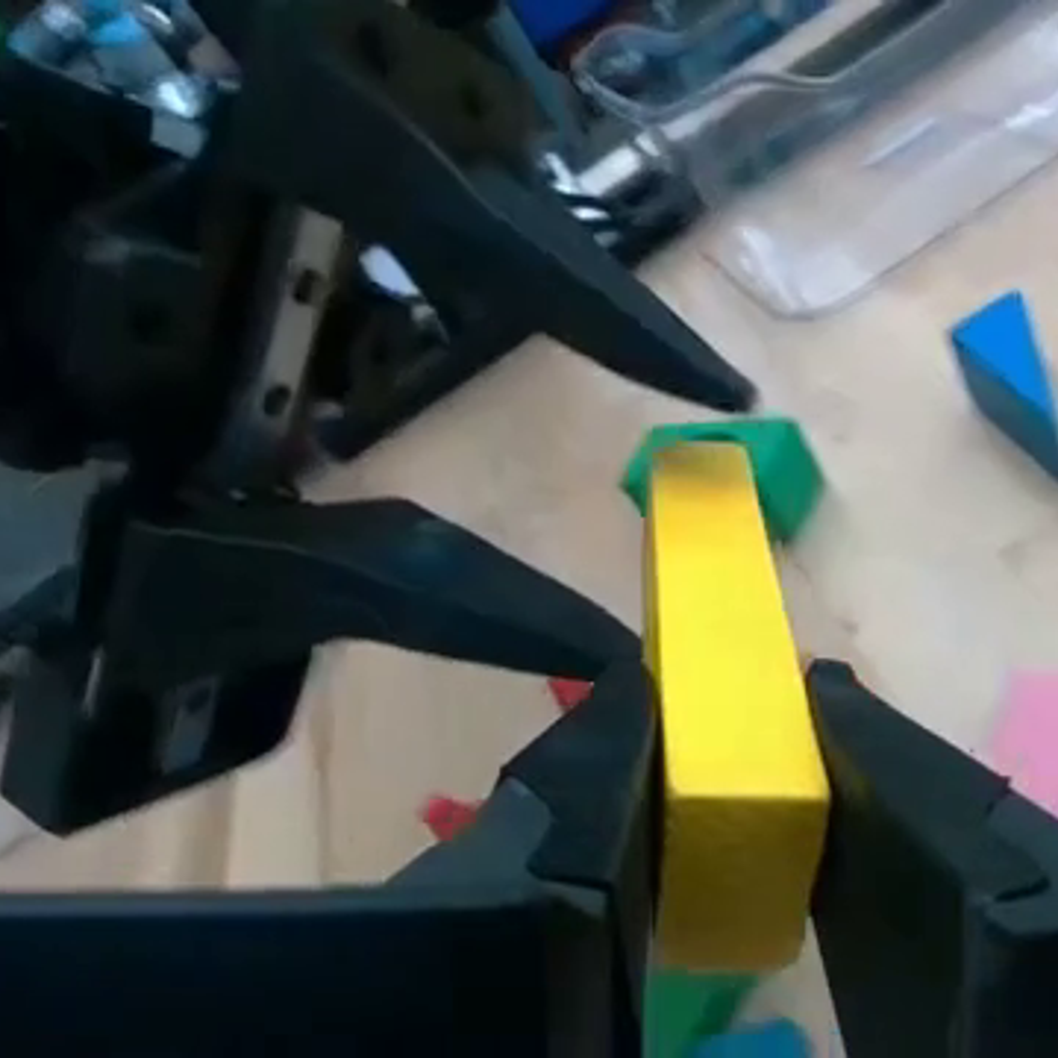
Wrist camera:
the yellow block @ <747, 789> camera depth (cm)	8.3
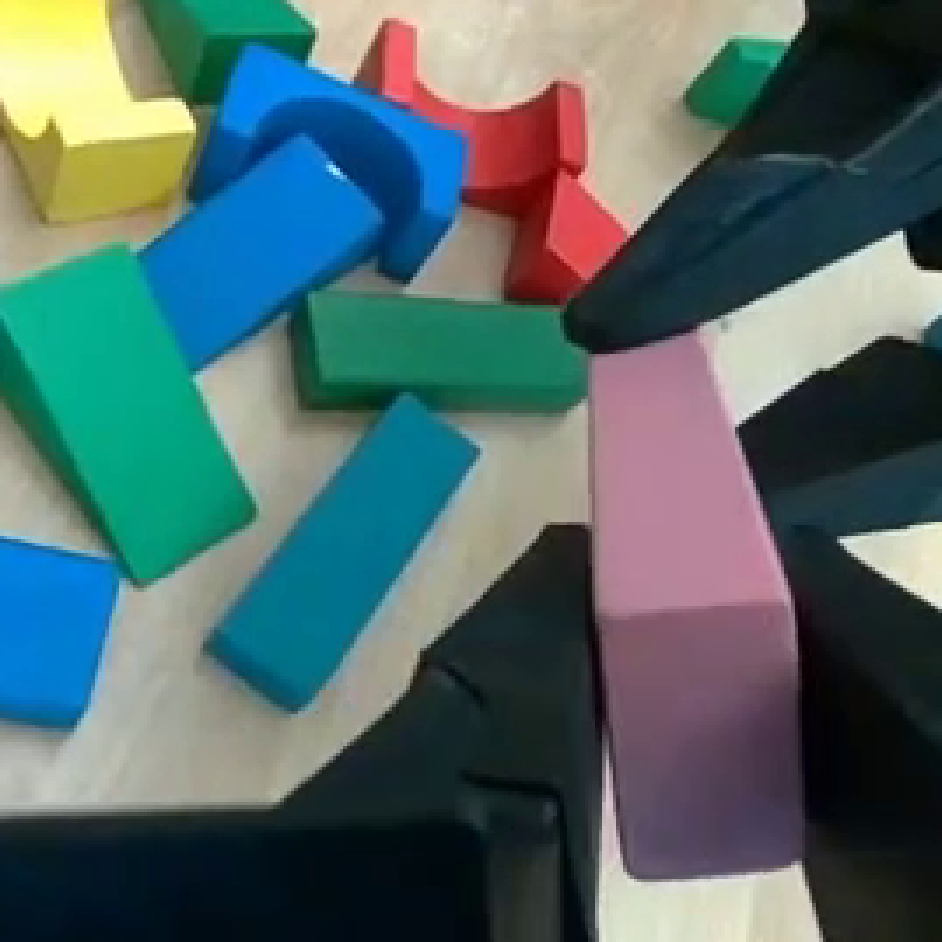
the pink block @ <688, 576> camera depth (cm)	8.5
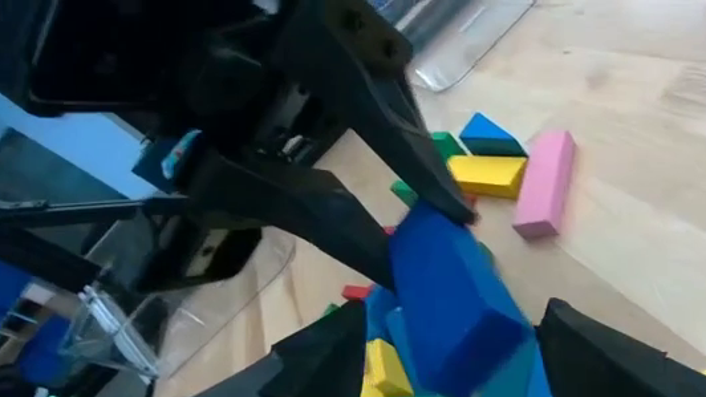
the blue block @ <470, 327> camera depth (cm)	9.0
